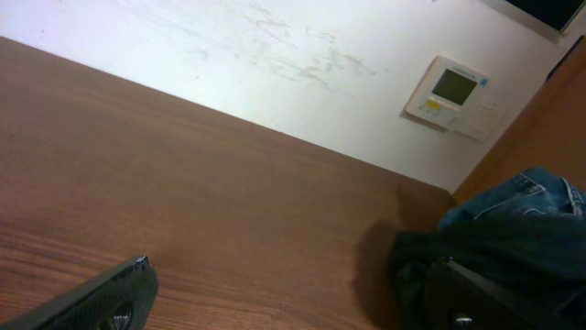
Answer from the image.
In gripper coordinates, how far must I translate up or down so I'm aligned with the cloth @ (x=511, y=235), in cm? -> 11.1 centimetres down.
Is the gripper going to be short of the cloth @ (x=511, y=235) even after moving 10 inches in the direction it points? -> Nope
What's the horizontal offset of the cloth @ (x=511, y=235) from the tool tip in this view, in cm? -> 21.5 centimetres to the right.
